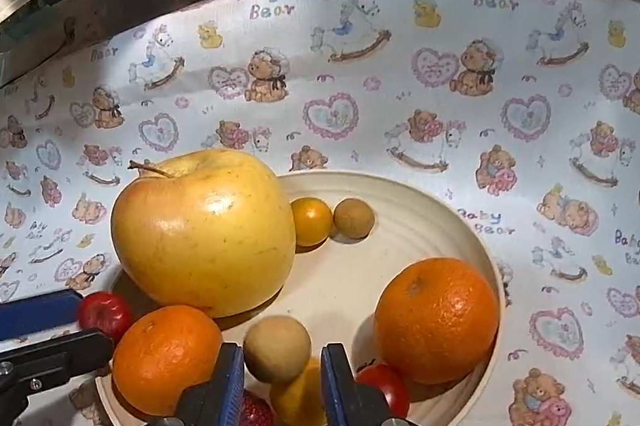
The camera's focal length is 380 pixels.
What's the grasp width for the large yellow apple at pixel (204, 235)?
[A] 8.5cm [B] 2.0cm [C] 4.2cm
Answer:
A
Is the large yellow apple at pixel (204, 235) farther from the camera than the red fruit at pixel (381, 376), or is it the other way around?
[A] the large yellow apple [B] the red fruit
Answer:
A
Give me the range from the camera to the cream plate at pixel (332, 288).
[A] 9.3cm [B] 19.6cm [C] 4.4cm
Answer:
B
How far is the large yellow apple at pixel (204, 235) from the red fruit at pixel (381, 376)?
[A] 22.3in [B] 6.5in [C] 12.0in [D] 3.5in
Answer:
D
